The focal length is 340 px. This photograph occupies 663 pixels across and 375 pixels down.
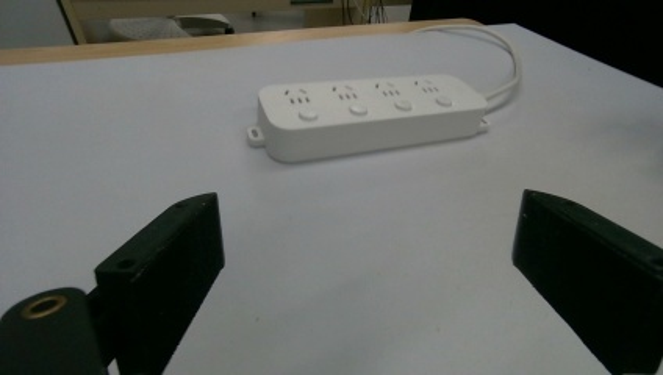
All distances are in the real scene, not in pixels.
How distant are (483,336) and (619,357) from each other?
0.411 ft

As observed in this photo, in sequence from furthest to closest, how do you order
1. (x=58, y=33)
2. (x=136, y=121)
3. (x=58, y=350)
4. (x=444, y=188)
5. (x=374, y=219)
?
(x=58, y=33) > (x=136, y=121) > (x=444, y=188) > (x=374, y=219) > (x=58, y=350)

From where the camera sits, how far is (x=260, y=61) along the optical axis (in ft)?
1.284

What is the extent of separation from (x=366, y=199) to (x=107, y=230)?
6.57 inches

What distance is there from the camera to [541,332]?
0.185 metres

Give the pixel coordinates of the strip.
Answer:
(371, 113)

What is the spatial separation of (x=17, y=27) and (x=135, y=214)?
4.662ft

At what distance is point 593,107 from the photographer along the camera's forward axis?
1.312 feet

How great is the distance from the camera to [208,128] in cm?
28.7

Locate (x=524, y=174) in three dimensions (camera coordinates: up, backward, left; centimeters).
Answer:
(1.2, -28.8, -16.4)

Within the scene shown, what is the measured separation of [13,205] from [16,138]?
7.7cm

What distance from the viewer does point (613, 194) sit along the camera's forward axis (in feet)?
0.925

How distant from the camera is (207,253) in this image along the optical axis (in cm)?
8.7

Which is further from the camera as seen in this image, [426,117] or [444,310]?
[426,117]

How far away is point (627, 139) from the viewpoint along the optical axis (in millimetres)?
351

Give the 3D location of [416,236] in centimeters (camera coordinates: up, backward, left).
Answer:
(-3.2, -22.5, -5.6)

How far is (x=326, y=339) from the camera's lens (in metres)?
0.170

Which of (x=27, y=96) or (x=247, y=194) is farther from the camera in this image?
(x=27, y=96)
